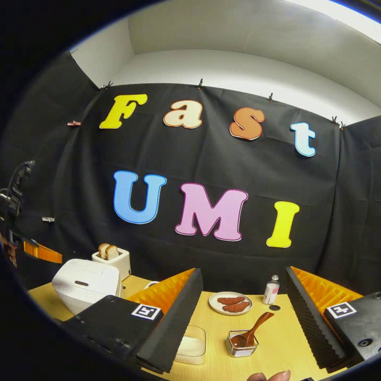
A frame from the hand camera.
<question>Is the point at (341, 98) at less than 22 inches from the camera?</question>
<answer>No.</answer>
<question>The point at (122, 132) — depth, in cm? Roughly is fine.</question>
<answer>92 centimeters.</answer>
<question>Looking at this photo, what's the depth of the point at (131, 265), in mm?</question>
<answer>917 millimeters.</answer>
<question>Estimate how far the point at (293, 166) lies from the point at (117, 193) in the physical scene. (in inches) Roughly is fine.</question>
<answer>42 inches.</answer>
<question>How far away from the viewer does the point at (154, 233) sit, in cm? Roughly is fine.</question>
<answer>91 centimeters.</answer>
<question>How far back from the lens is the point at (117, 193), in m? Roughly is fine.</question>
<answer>0.94 meters.</answer>
